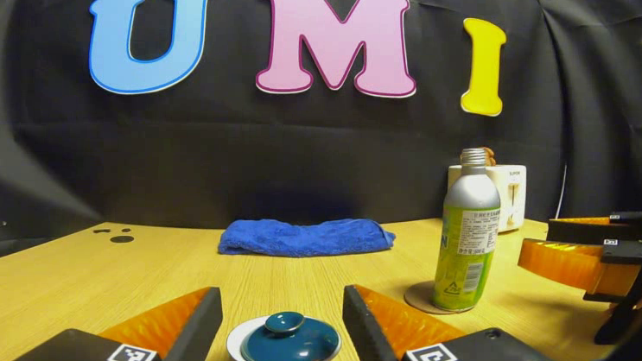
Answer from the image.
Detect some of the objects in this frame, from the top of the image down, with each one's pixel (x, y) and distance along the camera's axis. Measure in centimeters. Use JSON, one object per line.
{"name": "yellow letter", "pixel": [481, 98], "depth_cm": 56.2}
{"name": "green bottle", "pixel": [472, 209], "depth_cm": 20.4}
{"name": "blue towel", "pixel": [267, 237], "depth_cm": 50.8}
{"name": "round coaster", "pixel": [418, 295], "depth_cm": 26.3}

